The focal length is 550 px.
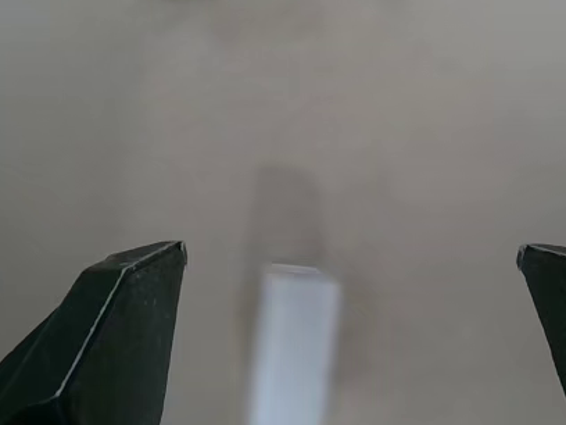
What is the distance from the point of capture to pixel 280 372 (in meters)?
0.155

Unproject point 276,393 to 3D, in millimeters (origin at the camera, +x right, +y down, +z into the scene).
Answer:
(-2, 51, 154)

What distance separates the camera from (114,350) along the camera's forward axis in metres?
0.070

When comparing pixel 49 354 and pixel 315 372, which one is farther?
pixel 315 372

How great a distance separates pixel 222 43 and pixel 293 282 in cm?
8.2

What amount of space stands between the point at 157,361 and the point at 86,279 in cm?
2.0

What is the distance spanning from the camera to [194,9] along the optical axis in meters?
0.178

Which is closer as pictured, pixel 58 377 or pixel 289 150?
pixel 58 377

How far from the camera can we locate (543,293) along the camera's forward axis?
0.094m

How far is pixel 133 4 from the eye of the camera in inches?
6.88

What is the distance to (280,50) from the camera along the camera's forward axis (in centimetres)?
18.2

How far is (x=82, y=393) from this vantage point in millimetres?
62

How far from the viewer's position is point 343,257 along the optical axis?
179 millimetres

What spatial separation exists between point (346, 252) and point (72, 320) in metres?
0.121

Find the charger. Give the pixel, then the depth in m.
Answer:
(292, 350), 0.155 m

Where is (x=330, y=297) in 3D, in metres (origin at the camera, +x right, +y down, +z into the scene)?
(0.014, 0.024, 0.156)
